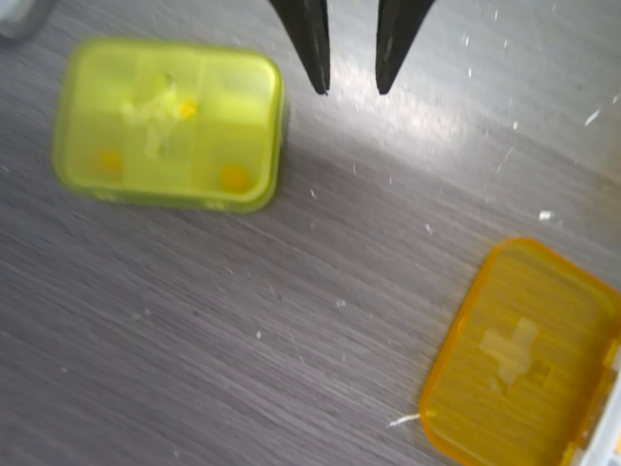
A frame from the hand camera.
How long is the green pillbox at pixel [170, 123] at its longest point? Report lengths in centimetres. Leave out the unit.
11.3
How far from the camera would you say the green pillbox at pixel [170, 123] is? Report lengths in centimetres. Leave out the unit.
13.1
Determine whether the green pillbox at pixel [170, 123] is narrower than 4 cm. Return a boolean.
False
